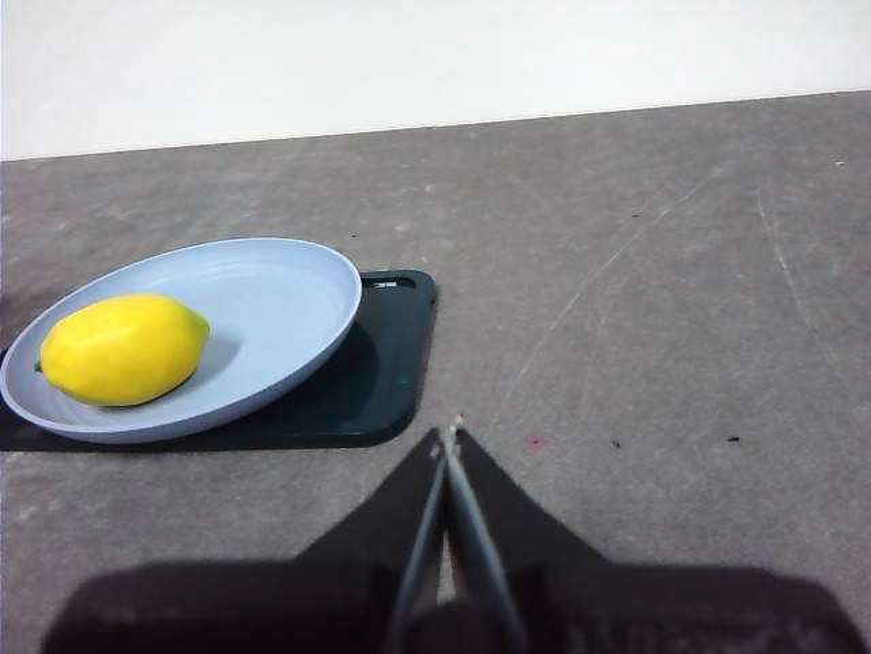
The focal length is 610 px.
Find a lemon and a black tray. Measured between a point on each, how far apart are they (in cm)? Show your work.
Lemon: pixel (125, 348), depth ≈ 30.5 cm
Black tray: pixel (358, 401), depth ≈ 32.1 cm
Offset in the image plane ≈ 11.6 cm
Depth offset = 32.1 - 30.5 = 1.6 cm
Straight-line distance = √(offset in the image plane² + depth offset²) = √(11.6² + 1.6²) = 11.7 cm
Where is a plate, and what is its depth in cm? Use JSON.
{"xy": [276, 299], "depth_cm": 40.7}
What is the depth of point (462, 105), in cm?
72.7
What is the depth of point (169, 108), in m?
0.748
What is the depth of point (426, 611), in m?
0.099
